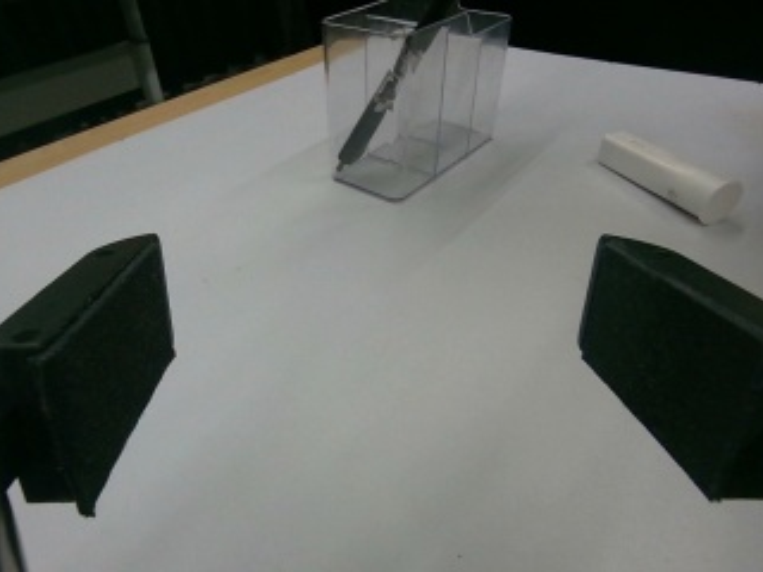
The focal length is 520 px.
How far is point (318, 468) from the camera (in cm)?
19.1
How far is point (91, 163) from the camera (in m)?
0.404
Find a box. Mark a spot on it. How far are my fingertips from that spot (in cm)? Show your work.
Where the fingertips would meet: pixel (387, 295), depth: about 11.2 cm
Box: pixel (671, 177), depth: about 30.5 cm
Forward = object depth - fingertip depth = 30.5 - 11.2 = 19.3 cm
Right of the fingertips: about 18.6 cm
Down from the fingertips: about -6.6 cm
Straight-line distance = sqrt(forward^2 + right^2 + down^2) = sqrt(19.3^2 + 18.6^2 + (-6.6)^2) = 27.6 cm
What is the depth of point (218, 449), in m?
0.199
